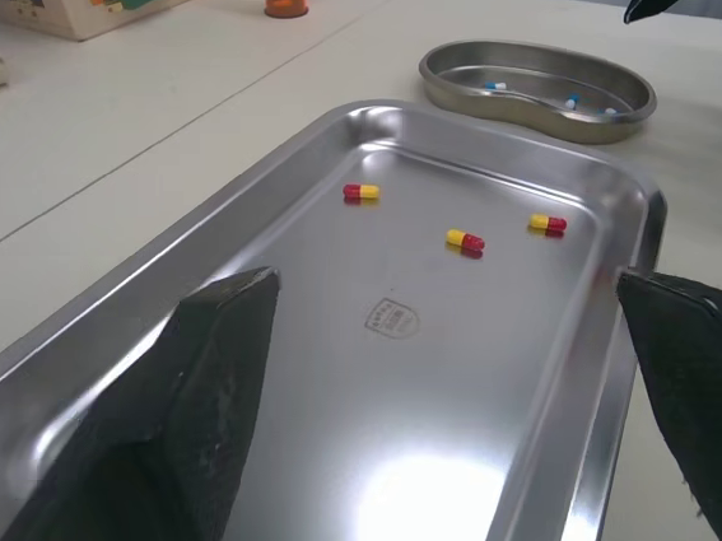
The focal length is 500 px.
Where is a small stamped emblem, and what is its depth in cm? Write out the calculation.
Pixel: (391, 318)
Opposite edges: (372, 311), (417, 329)
Size in the image = √((417 − 372)² + (329 − 311)²) = 48 px
True size ≈ 2.2 cm
Depth = focal length × true size / size in the image = 500 × 2.2 / 48 = 22.9 cm
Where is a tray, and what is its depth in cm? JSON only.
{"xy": [540, 75], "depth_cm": 42.7}
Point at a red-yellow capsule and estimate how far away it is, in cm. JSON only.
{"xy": [459, 238], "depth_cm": 26.3}
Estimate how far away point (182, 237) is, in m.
0.229
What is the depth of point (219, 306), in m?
0.074
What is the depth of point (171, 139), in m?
0.342
